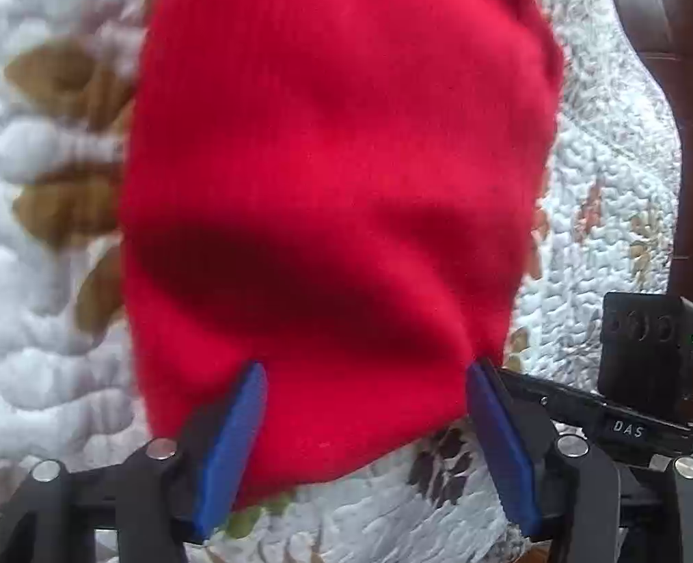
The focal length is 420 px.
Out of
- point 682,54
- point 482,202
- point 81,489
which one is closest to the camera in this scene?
point 81,489

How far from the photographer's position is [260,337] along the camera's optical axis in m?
0.131

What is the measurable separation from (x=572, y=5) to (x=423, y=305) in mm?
285

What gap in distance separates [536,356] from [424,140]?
0.243 meters

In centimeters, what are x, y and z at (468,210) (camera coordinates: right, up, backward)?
(5.1, 2.9, -16.8)

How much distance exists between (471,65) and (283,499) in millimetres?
200

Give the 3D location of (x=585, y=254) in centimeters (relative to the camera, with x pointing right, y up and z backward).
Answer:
(26.5, 2.7, -41.1)

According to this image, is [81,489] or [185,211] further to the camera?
[185,211]

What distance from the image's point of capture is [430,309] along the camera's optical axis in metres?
0.163

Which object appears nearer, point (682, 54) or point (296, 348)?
point (296, 348)

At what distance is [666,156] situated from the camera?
0.483 meters

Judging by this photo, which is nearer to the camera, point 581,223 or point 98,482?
point 98,482

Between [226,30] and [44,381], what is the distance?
11.2cm

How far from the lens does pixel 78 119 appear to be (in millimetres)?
93

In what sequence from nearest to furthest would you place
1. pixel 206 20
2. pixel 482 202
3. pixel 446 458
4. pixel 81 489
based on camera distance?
pixel 81 489 < pixel 206 20 < pixel 482 202 < pixel 446 458

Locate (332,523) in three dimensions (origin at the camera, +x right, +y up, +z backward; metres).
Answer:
(-0.008, -0.119, -0.181)

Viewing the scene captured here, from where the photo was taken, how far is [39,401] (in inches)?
3.81

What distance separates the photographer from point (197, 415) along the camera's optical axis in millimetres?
94

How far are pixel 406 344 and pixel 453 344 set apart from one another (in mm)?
31

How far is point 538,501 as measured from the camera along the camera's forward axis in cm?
6.5

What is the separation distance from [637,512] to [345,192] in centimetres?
11.3

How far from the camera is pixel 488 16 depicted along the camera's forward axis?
0.155 meters

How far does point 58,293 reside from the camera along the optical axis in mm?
97
